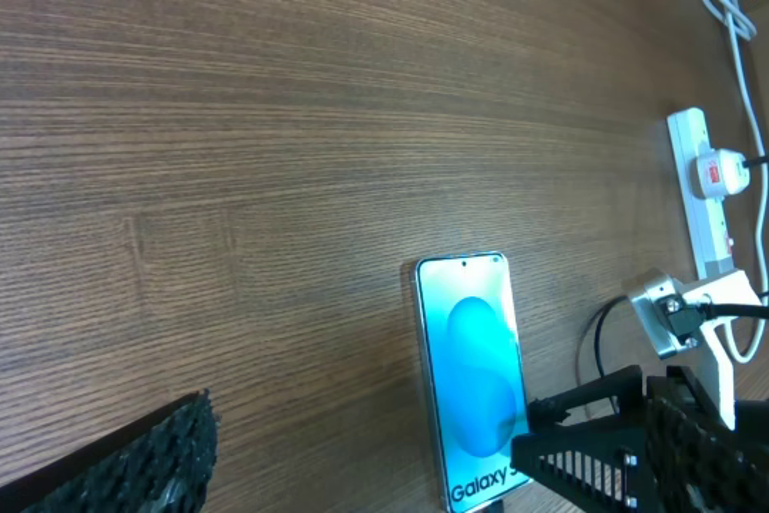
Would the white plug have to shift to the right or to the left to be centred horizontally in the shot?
Left.
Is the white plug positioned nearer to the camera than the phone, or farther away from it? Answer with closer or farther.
Farther.
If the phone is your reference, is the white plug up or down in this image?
Up.
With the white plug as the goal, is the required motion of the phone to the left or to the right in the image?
Right.
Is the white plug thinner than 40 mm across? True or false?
False.
